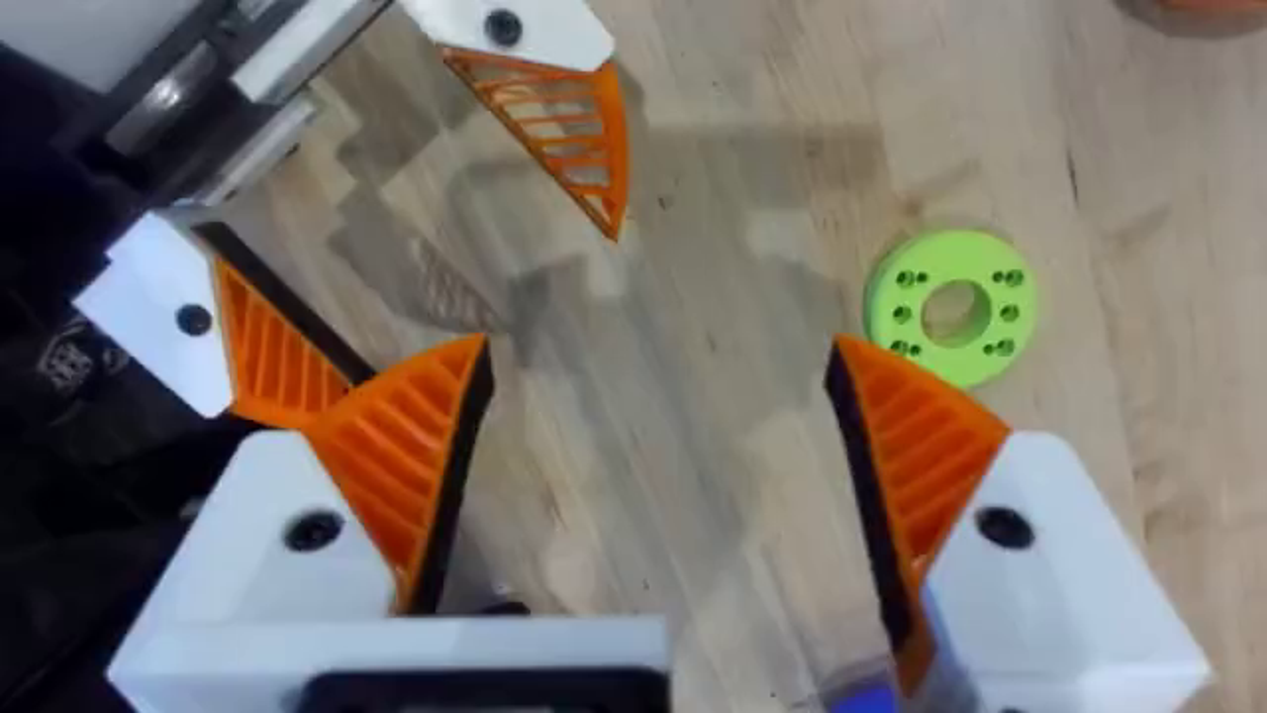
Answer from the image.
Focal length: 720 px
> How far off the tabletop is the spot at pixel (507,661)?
13.3 in.
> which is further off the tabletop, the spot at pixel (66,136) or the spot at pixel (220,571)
The spot at pixel (220,571).
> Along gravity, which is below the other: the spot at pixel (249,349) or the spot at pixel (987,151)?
The spot at pixel (987,151).
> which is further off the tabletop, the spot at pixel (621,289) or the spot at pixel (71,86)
The spot at pixel (71,86).
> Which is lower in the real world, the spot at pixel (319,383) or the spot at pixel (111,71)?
The spot at pixel (319,383).
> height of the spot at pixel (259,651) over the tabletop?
13.2 in.
